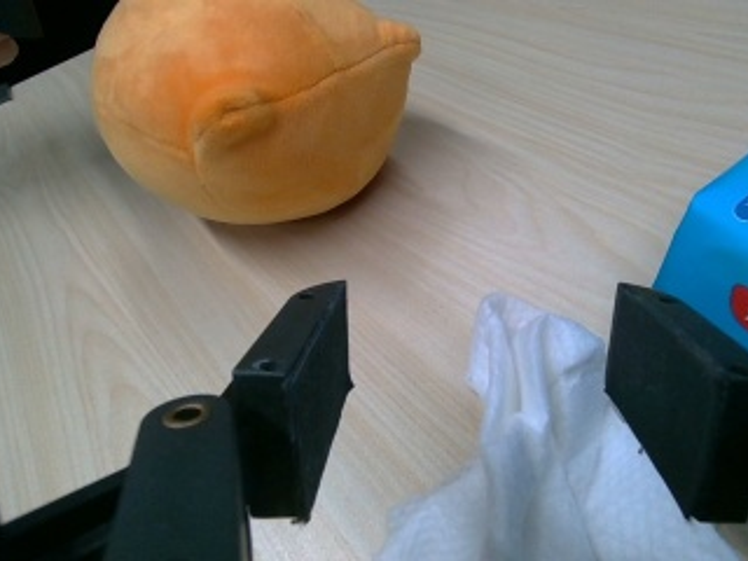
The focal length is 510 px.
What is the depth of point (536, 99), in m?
0.282
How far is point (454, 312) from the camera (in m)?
0.197
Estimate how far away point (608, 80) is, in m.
0.281
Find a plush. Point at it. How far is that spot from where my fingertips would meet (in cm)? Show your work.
Where the fingertips would meet: at (469, 309), depth ≈ 11.2 cm
Plush: at (248, 87), depth ≈ 17.6 cm
Forward = object depth - fingertip depth = 17.6 - 11.2 = 6.4 cm
Right of the fingertips ≈ -7.2 cm
Down from the fingertips ≈ -7.3 cm
Total distance = √(forward² + right² + down²) = √(6.4² + (-7.2)² + (-7.3)²) = 12.1 cm
